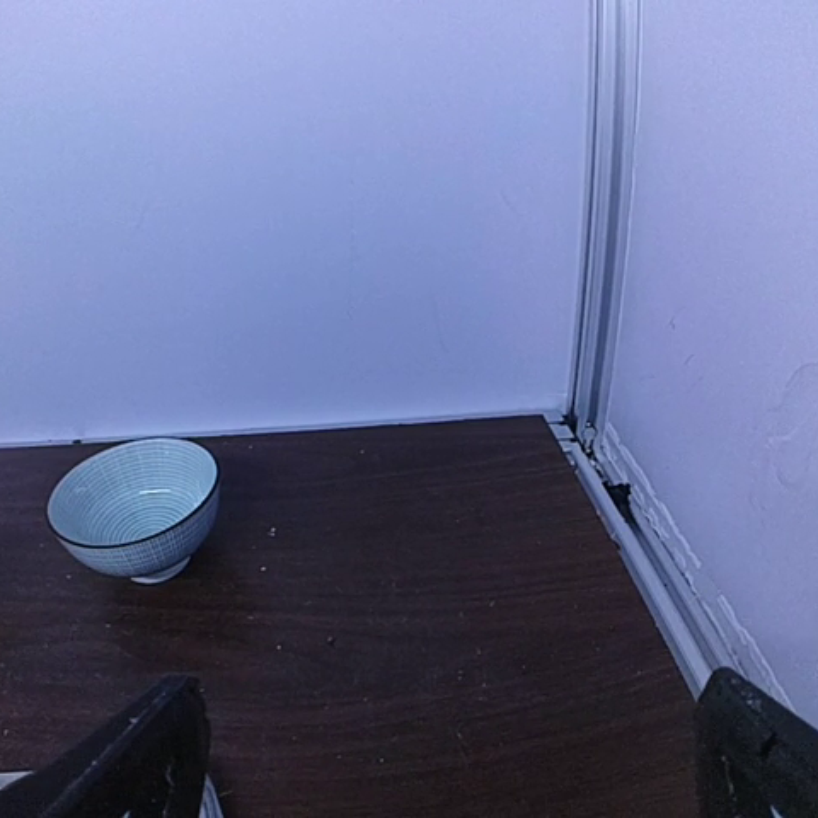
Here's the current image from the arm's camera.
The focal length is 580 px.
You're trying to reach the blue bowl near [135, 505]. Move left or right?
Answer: left
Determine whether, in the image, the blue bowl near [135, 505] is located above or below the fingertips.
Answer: above
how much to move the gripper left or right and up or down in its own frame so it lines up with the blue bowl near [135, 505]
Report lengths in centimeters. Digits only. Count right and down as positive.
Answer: -20.2, 10.9
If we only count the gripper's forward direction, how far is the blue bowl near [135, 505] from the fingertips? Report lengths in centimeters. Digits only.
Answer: 22.2
